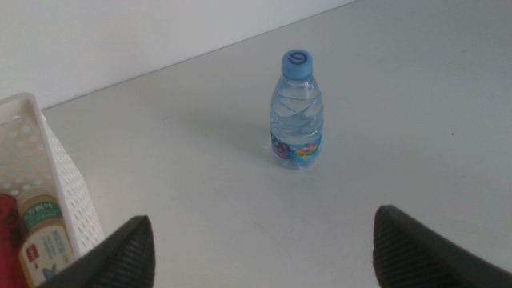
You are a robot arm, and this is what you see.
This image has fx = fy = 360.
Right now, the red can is 39.7 cm from the gripper tips.
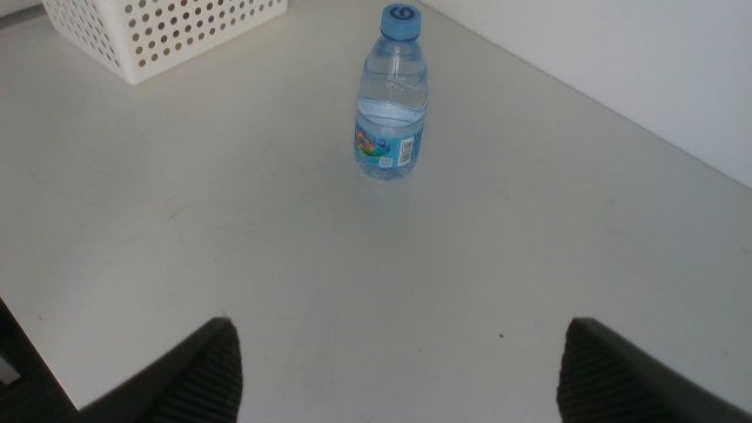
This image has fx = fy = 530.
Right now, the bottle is 35.1 cm from the gripper tips.
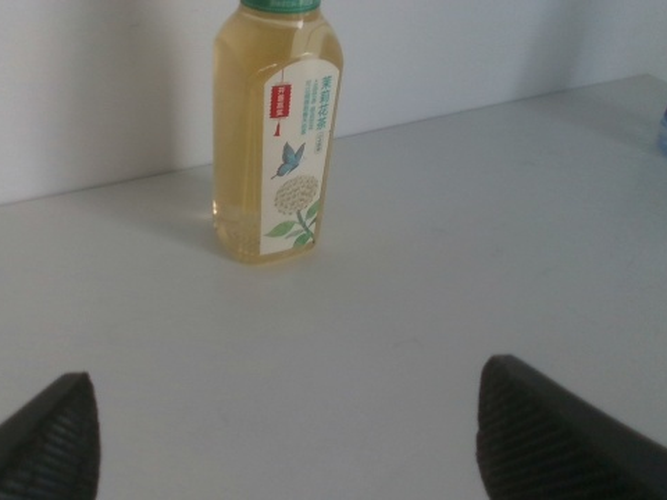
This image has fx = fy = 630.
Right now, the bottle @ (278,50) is 22.6 cm from the gripper tips.
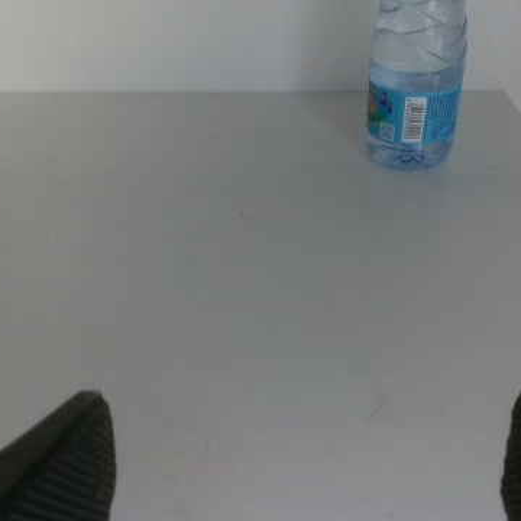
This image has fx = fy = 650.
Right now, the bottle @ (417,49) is 36.3 cm from the gripper tips.
